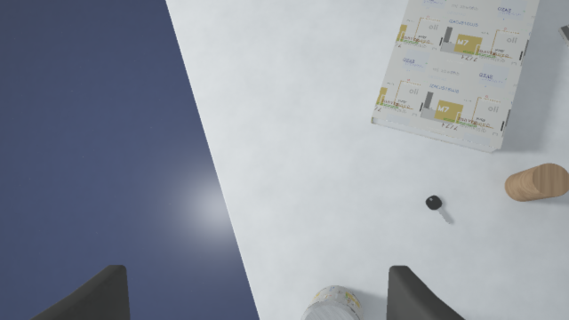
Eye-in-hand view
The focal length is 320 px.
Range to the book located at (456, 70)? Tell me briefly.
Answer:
45.6 cm.
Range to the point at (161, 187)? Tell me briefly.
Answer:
151.3 cm.
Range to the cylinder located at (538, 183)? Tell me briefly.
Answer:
36.8 cm.
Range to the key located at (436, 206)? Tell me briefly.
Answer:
45.0 cm.
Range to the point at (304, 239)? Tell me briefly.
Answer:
48.5 cm.
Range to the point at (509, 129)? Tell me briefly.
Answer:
45.3 cm.
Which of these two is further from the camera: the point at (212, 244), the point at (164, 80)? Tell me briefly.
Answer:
My answer is the point at (164, 80).
